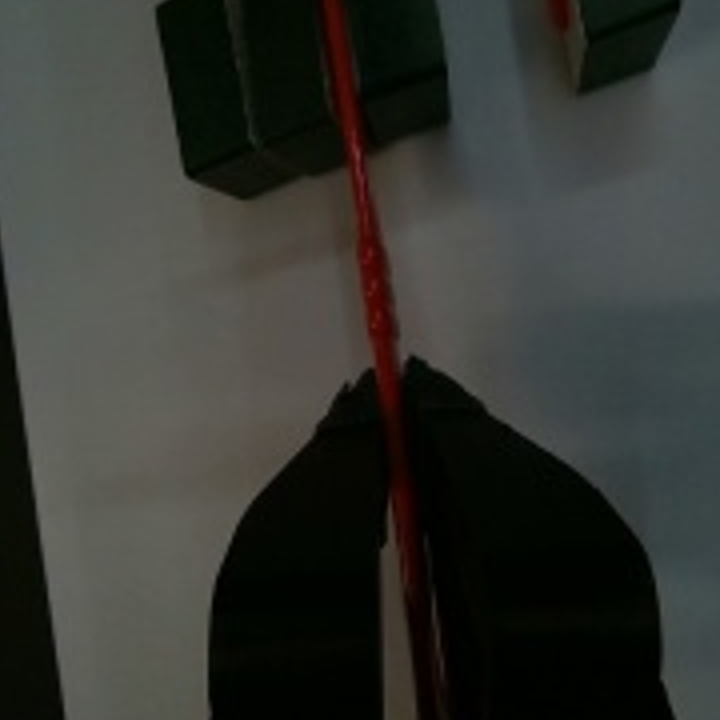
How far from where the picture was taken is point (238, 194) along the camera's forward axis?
189mm

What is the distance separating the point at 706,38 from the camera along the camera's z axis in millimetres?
163

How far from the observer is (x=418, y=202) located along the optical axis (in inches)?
7.37

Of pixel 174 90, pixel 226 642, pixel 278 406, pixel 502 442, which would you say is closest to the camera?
pixel 226 642

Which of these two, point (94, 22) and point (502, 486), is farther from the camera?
point (94, 22)

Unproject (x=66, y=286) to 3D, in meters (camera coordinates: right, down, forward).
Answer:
(-0.105, -0.020, 0.225)

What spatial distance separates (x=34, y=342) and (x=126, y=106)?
7.3cm

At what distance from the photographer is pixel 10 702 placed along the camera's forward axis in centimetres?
23.9

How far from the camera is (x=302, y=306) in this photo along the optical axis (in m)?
0.199

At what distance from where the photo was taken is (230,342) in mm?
206

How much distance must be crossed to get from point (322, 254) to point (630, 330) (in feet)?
0.302

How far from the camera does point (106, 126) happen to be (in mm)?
219

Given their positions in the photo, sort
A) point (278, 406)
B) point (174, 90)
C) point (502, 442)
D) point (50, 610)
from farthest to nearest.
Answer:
point (50, 610) → point (278, 406) → point (174, 90) → point (502, 442)

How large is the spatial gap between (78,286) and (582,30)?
0.177 metres

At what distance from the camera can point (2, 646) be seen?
0.239 meters

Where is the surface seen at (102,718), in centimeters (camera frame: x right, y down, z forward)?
(-9.1, 9.5, 22.5)

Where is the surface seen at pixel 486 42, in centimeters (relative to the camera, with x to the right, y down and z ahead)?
(3.7, -7.0, 18.0)

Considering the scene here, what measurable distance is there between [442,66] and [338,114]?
0.090ft

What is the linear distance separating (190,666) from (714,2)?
219 mm

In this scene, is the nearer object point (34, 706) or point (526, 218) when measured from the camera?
point (526, 218)

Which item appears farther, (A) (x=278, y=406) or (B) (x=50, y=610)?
(B) (x=50, y=610)

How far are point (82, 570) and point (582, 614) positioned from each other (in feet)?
0.659

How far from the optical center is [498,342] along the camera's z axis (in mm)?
182
